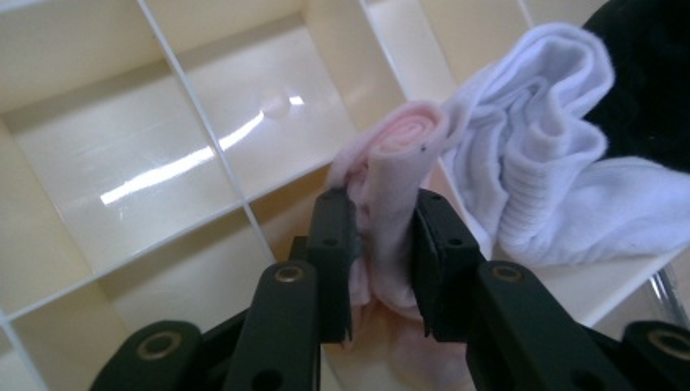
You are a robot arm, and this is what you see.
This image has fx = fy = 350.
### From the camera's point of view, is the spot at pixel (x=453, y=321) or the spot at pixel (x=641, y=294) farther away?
Of the spot at pixel (x=641, y=294) and the spot at pixel (x=453, y=321), the one with the larger depth is the spot at pixel (x=641, y=294).

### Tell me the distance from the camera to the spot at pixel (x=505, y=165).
The distance from the camera to the spot at pixel (x=505, y=165) is 10.4 centimeters.

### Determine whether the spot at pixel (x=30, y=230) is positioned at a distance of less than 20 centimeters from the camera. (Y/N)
Y

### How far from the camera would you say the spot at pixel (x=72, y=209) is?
In camera coordinates, the spot at pixel (x=72, y=209) has a depth of 12.1 centimeters.

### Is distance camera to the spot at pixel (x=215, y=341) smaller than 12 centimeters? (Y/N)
Y

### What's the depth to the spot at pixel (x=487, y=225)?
Seen from the camera, the spot at pixel (x=487, y=225) lies at a depth of 11.3 centimeters.

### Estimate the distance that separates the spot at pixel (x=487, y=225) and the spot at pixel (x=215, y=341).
Between the spot at pixel (x=487, y=225) and the spot at pixel (x=215, y=341), the distance is 8.6 centimeters.

